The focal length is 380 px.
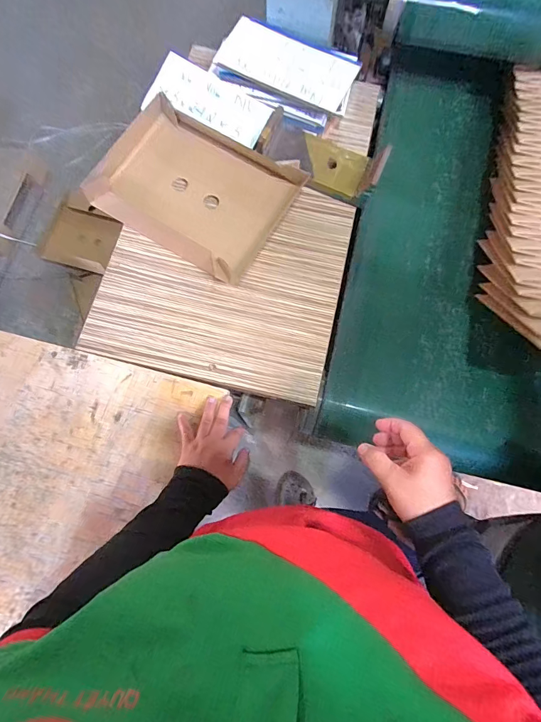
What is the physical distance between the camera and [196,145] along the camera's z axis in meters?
0.740

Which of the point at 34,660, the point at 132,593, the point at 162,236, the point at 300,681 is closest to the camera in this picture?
the point at 300,681

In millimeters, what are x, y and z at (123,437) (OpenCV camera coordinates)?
(-229, 120, 593)

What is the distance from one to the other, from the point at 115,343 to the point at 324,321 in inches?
14.30

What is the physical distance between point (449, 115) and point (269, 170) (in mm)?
505

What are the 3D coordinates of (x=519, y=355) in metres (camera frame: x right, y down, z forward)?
(0.467, -0.011, 0.713)

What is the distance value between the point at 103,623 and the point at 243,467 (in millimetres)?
358

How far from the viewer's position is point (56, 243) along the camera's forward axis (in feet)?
5.038

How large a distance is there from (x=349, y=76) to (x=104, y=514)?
888mm

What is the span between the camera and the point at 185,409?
1.975 feet

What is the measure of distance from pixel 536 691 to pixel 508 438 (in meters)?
0.449

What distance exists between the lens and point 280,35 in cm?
76.2

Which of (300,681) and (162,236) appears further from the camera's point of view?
(162,236)

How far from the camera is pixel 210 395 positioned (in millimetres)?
606

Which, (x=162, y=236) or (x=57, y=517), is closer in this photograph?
(x=57, y=517)

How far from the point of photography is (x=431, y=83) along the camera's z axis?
0.920 meters

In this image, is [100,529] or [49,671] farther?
[100,529]

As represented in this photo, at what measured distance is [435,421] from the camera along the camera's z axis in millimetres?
670

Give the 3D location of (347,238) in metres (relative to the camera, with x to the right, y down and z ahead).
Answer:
(0.145, -0.229, 0.716)

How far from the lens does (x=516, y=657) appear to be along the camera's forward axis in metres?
0.302

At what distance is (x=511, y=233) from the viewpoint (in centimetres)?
65.1

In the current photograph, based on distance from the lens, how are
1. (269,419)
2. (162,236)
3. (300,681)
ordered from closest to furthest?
(300,681) → (162,236) → (269,419)

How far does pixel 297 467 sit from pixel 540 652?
3.428 ft
